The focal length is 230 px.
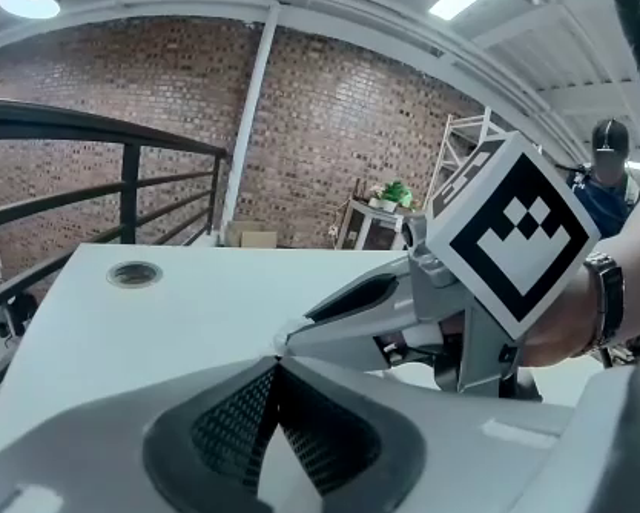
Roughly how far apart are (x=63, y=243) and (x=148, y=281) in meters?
3.740

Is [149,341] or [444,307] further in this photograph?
[149,341]

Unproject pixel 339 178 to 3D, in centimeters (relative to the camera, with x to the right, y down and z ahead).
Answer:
(23.0, -83.9, 246.8)

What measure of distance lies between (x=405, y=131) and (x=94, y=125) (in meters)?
2.757

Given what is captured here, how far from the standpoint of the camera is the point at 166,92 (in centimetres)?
176.9

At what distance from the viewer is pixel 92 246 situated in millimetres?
247

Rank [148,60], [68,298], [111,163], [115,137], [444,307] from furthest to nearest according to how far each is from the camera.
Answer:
[111,163]
[148,60]
[115,137]
[68,298]
[444,307]

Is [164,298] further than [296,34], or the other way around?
[296,34]

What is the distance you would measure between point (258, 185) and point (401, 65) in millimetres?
2098

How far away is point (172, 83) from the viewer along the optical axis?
1748 millimetres

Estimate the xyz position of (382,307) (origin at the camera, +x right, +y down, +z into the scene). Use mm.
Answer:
(39, 32, 143)

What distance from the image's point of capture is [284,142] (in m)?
2.218

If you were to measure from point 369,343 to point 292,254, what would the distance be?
32.2 centimetres

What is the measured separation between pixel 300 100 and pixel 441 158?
1.735m

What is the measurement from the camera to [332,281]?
386mm

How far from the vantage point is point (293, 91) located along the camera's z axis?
2.045 meters

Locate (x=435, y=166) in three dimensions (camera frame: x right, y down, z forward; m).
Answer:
(1.402, -1.050, 2.607)

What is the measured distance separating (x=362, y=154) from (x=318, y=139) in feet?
1.682

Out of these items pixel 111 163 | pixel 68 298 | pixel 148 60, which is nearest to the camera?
pixel 68 298

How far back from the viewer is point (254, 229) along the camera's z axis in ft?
7.713

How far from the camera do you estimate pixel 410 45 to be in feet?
6.589

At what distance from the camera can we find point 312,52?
1922 millimetres
